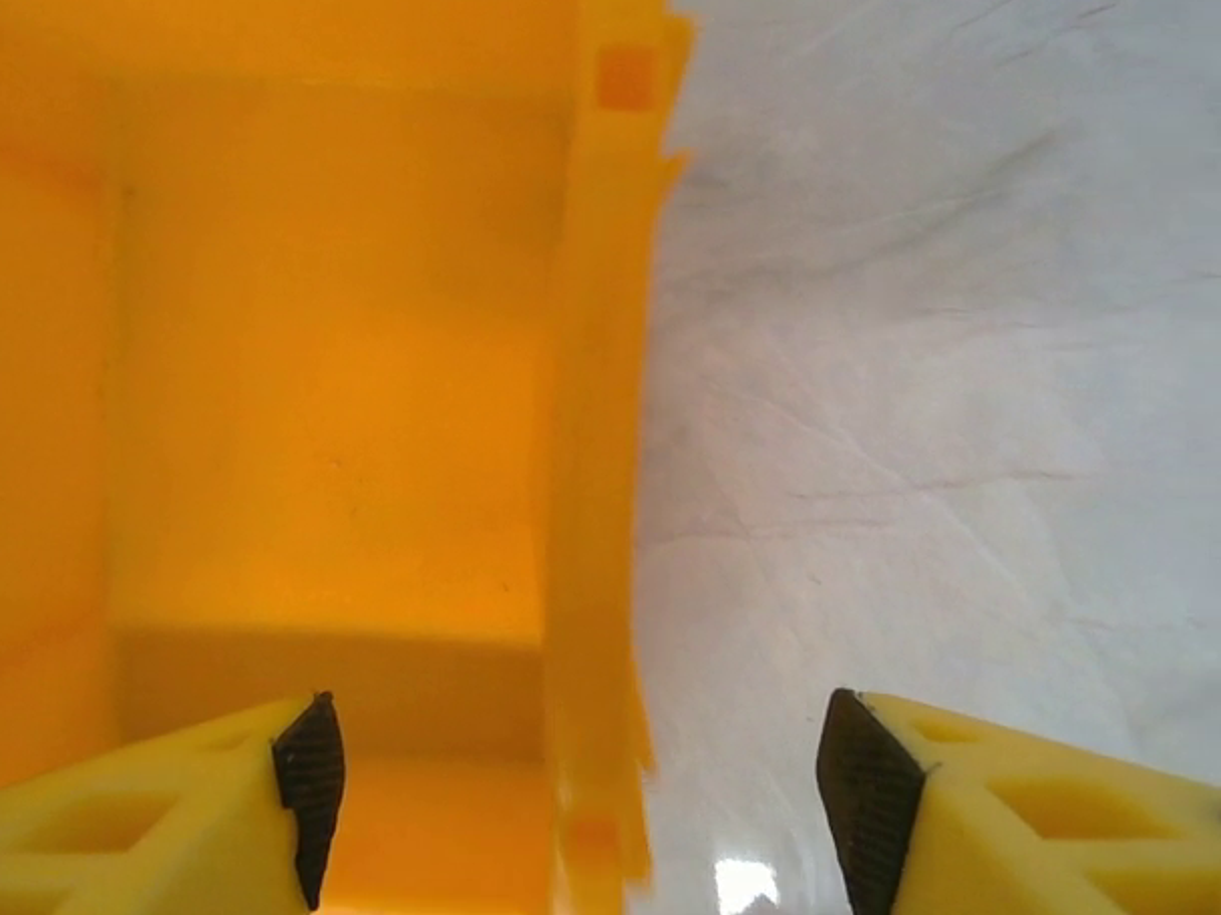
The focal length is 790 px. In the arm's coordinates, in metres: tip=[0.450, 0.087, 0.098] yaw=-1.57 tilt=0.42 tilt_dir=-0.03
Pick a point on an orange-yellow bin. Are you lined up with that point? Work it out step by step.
Orange-yellow bin: pixel (292, 226)
Where the gripper would land: (580, 737)
Offset right in the picture: about -0.056 m
Offset up in the picture: about 0.078 m
Picture right, in the arm's axes = (cos(yaw), sin(yaw)) = (cos(-1.57), sin(-1.57)) = (0.001, -1.000)
Picture up, in the arm's axes = (-sin(yaw), cos(yaw)) = (1.000, 0.001)
Move = offset right * picture right + offset up * picture up = -0.056 * (0.001, -1.000) + 0.078 * (1.000, 0.001) = (0.078, 0.056) m
Target = tip + move = (0.450, 0.087) + (0.078, 0.056) = (0.528, 0.143) m
Length of the move = sqrt(0.078^2 + 0.056^2) = 0.096 m
Lined up (within 0.02 m)? 0.096 >= 0.02, so no
